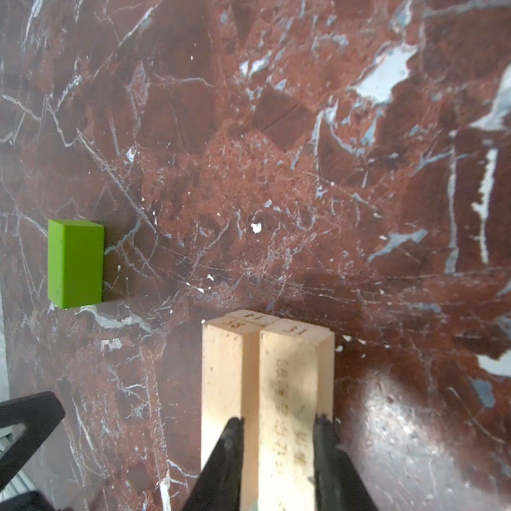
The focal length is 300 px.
- Compared with the pale block at (295,345), which side is the lime-green bar on in the image, left or right?
- Left.
- Judging by the image, which way, down or up, should the lime-green bar go to reach the pale block at (295,345)?
- Down.
- What depth direction, closer to the camera or farther from it, takes the pale block at (295,345) to the lime-green bar?
- Farther.
